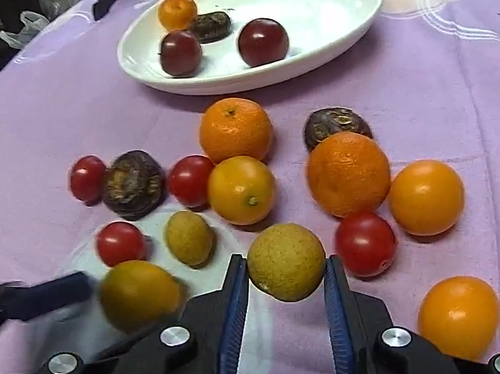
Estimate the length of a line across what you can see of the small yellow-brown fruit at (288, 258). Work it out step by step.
Real span ≈ 2.4 cm
Opposite edges: (268, 294), (306, 228)
Span in pixels = √((306 - 268)² + (294 - 228)²) = 76 px
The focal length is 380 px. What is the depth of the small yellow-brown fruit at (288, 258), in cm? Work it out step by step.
Distance from the camera = focal length · real span / span in pixels = 380 · 2.4 / 76 = 12.0 cm
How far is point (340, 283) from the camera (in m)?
0.101
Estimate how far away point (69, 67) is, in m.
0.402
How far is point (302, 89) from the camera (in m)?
0.279
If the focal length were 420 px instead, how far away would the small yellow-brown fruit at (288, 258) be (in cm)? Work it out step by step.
Distance from the camera = focal length · real span / span in pixels = 420 · 2.4 / 76 = 13.3 cm
